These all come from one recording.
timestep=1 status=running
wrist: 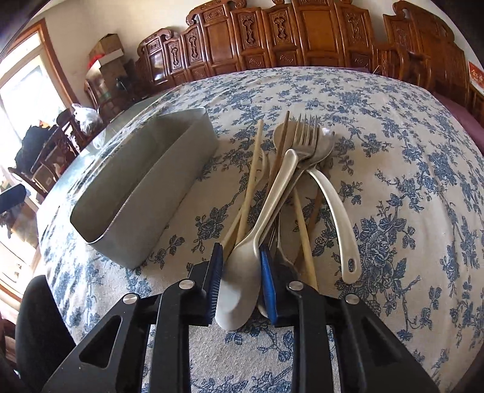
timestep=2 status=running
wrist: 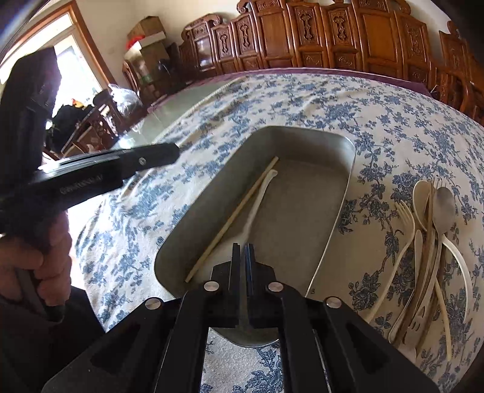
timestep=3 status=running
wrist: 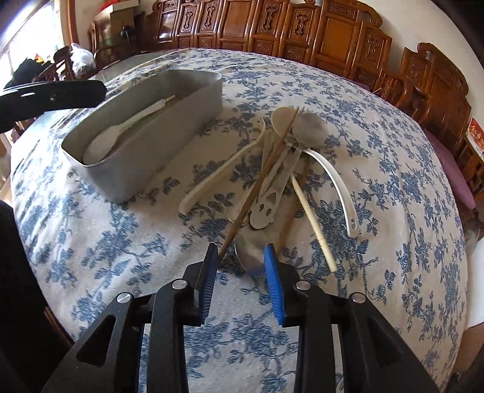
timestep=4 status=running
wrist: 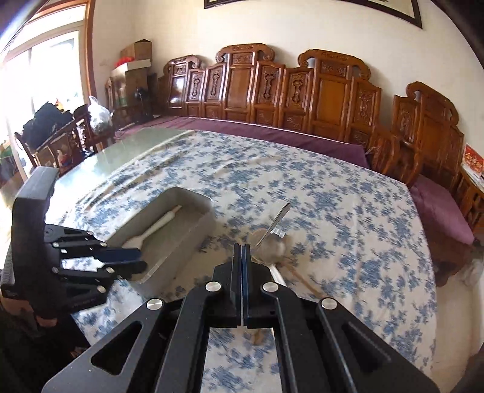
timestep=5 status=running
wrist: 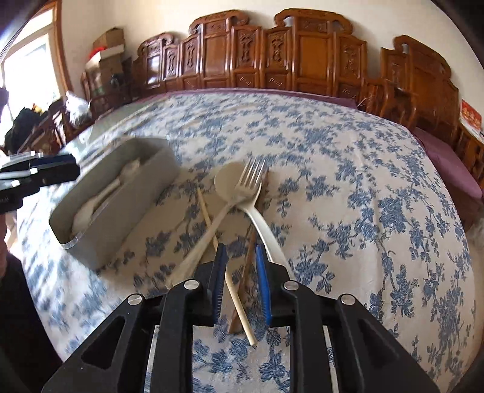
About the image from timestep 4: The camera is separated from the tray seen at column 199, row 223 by 298 millimeters.
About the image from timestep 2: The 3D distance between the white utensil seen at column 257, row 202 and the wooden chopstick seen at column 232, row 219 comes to 33 millimeters.
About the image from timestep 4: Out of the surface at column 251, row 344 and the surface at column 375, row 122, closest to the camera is the surface at column 251, row 344.
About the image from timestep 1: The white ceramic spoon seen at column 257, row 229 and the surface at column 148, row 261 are 111 millimeters apart.
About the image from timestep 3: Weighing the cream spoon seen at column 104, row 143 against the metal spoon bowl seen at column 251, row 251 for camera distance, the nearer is the metal spoon bowl.
